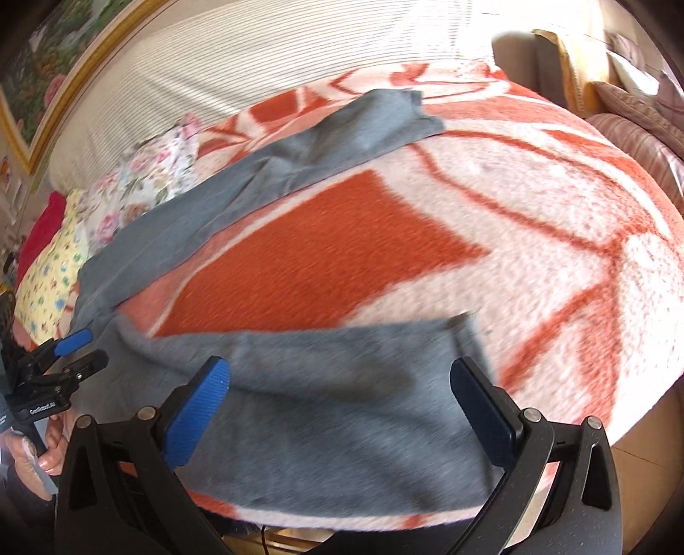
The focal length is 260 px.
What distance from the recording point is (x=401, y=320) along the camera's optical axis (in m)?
0.174

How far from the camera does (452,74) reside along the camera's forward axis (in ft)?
1.488

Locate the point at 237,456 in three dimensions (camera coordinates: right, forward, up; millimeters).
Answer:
(-72, 147, -125)

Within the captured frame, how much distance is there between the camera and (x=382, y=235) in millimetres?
221

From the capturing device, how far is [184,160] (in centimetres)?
51.1

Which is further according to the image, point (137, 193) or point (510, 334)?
point (137, 193)

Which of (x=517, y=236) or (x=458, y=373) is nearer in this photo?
(x=458, y=373)

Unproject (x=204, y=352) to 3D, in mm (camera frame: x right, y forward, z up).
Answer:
(-108, 187, -58)

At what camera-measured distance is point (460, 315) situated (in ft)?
0.494

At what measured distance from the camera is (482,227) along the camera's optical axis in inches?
7.55

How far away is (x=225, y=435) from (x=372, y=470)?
0.363 ft

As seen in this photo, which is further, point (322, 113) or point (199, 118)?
point (199, 118)

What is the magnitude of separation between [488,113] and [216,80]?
58.6 centimetres

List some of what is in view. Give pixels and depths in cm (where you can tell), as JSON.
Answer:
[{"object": "cuff", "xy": [402, 111], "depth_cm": 30.5}, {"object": "framed painting", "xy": [47, 56]}]

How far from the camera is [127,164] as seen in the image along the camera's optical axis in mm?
478

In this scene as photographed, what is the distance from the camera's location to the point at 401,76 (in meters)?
0.472

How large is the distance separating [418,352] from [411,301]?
4.4 centimetres

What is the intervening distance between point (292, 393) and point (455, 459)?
0.104 meters
